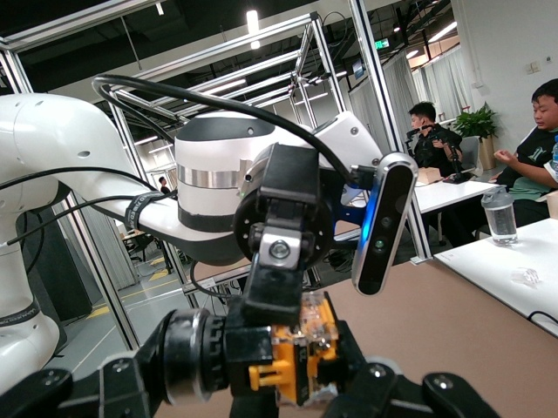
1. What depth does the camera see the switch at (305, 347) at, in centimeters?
11.4
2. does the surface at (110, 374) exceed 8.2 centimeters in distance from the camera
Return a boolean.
true
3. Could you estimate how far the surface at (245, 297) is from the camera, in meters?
0.127
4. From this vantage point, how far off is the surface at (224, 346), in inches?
4.7
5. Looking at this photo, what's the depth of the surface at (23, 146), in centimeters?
38.1
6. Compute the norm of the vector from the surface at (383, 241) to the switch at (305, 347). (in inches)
5.1
